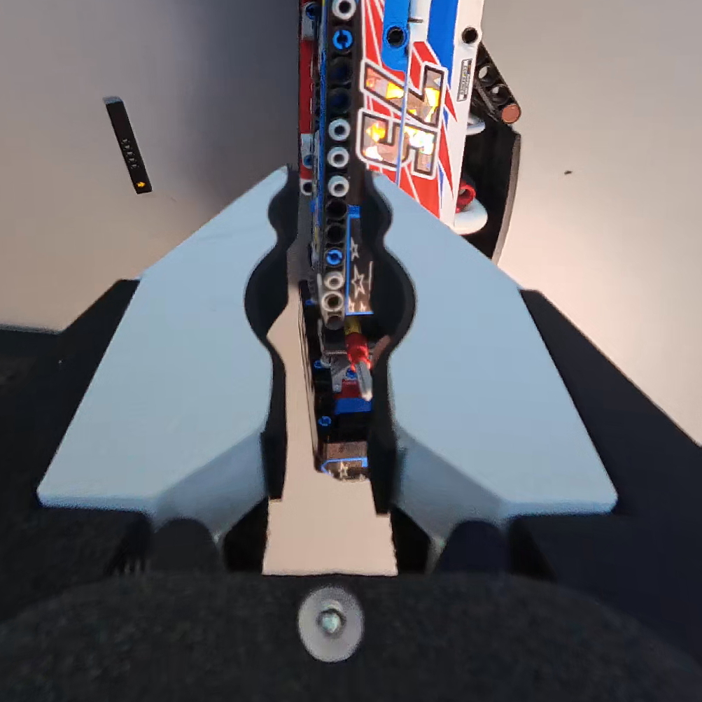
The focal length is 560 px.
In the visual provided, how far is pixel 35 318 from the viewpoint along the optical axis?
330mm

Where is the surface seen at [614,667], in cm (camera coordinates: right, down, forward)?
(2.2, 2.5, 5.5)

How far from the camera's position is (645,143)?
0.917ft

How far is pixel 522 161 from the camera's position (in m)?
0.28

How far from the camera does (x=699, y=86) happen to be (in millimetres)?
262

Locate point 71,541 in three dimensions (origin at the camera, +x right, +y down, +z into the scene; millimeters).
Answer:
(-29, 18, 65)

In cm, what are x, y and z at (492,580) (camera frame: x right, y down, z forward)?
(1.3, 2.0, 5.9)

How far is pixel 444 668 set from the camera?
5.4 centimetres

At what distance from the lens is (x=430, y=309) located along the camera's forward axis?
0.09 m

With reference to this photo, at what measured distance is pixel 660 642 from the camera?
5.6cm

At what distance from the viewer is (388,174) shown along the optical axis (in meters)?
0.16

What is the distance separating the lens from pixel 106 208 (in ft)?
0.95
